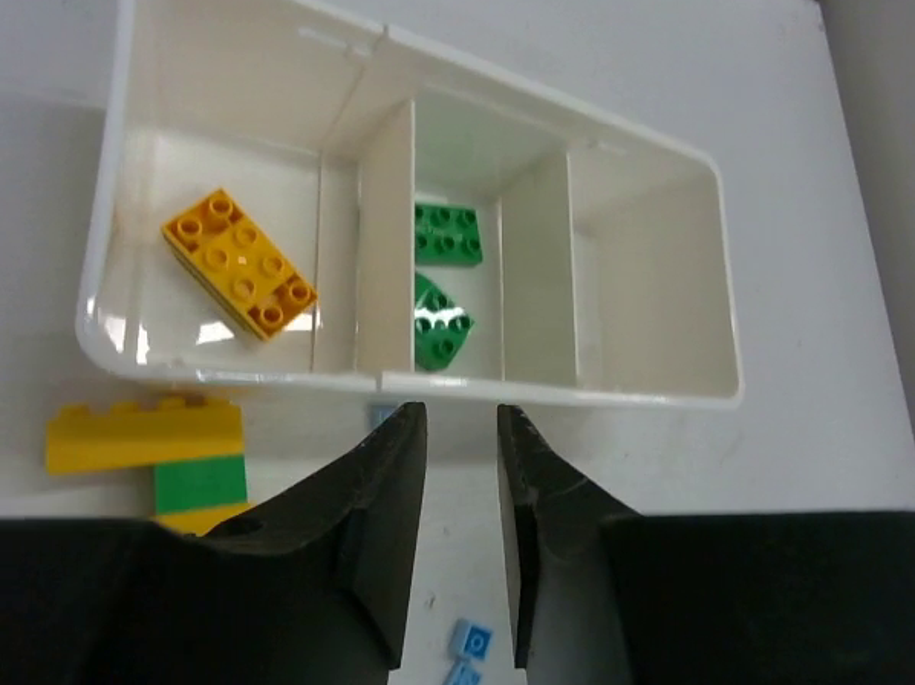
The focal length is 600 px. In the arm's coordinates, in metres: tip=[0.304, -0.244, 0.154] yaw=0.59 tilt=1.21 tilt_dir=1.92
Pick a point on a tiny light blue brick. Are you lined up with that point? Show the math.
Tiny light blue brick: pixel (470, 638)
Going straight down, the gripper lands at: (308, 460)
Error right in the picture ≈ 0.083 m
Error up in the picture ≈ -0.084 m
Picture right, in the arm's axes = (cos(yaw), sin(yaw)) = (cos(0.59), sin(0.59)) = (0.831, 0.556)
Picture up, in the arm's axes = (-sin(yaw), cos(yaw)) = (-0.556, 0.831)
Move = error right * picture right + error up * picture up = 0.083 * (0.831, 0.556) + (-0.084) * (-0.556, 0.831) = (0.116, -0.024) m
Target = tip + move = (0.304, -0.244) + (0.116, -0.024) = (0.420, -0.268) m
Distance to move = sqrt(0.116^2 + (-0.024)^2) = 0.118 m
Lined up (within 0.02 m)? 0.118 >= 0.02, so no
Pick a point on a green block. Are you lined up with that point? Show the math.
Green block: pixel (199, 482)
Going straight down, the gripper lands at: (308, 460)
Error right in the picture ≈ -0.048 m
Error up in the picture ≈ -0.012 m
Picture right, in the arm's axes = (cos(yaw), sin(yaw)) = (cos(0.59), sin(0.59)) = (0.831, 0.556)
Picture up, in the arm's axes = (-sin(yaw), cos(yaw)) = (-0.556, 0.831)
Move = error right * picture right + error up * picture up = -0.048 * (0.831, 0.556) + (-0.012) * (-0.556, 0.831) = (-0.033, -0.037) m
Target = tip + move = (0.304, -0.244) + (-0.033, -0.037) = (0.271, -0.281) m
Distance to move = sqrt((-0.033)^2 + (-0.037)^2) = 0.050 m
Lined up (within 0.02 m)? 0.050 >= 0.02, so no
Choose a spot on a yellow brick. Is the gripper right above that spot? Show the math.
Yellow brick: pixel (211, 236)
Going straight down, the gripper lands at: (308, 460)
Error right in the picture ≈ -0.053 m
Error up in the picture ≈ 0.091 m
Picture right, in the arm's axes = (cos(yaw), sin(yaw)) = (cos(0.59), sin(0.59)) = (0.831, 0.556)
Picture up, in the arm's axes = (-sin(yaw), cos(yaw)) = (-0.556, 0.831)
Move = error right * picture right + error up * picture up = -0.053 * (0.831, 0.556) + 0.091 * (-0.556, 0.831) = (-0.095, 0.046) m
Target = tip + move = (0.304, -0.244) + (-0.095, 0.046) = (0.209, -0.198) m
Distance to move = sqrt((-0.095)^2 + 0.046^2) = 0.106 m
Lined up (within 0.02 m)? 0.106 >= 0.02, so no
